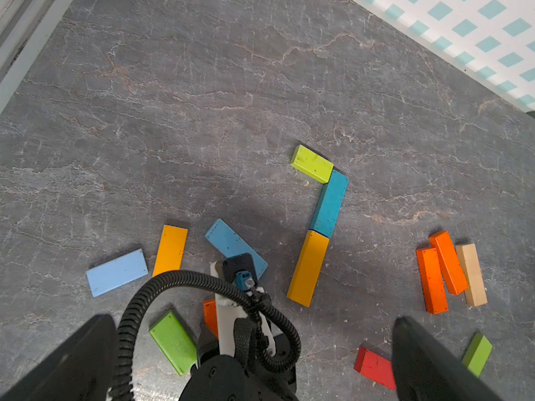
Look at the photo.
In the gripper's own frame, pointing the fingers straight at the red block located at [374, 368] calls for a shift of 16.8 cm to the right and 33.1 cm down.
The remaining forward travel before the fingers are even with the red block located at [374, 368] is 18.6 cm.
